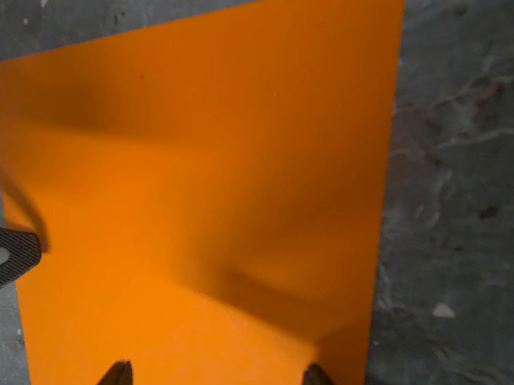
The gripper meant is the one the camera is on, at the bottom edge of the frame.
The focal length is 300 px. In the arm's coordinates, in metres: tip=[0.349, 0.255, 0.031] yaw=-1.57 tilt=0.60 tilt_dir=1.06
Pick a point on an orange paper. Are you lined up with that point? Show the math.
Orange paper: at (191, 142)
Where the gripper would land if it went straight down: (240, 342)
Error right in the image ≈ -0.019 m
Error up in the image ≈ 0.067 m
Image right, in the arm's axes = (cos(yaw), sin(yaw)) = (cos(-1.57), sin(-1.57)) = (0.001, -1.000)
Image up, in the arm's axes = (-sin(yaw), cos(yaw)) = (1.000, 0.001)
Move = error right · image right + error up · image up = -0.019 · (0.001, -1.000) + 0.067 · (1.000, 0.001) = (0.067, 0.019) m
New position = tip + move = (0.349, 0.255) + (0.067, 0.019) = (0.416, 0.274) m
Distance to move = √(0.067² + 0.019²) = 0.070 m
Lined up (within 0.02 m)? 0.070 ≥ 0.02, so no
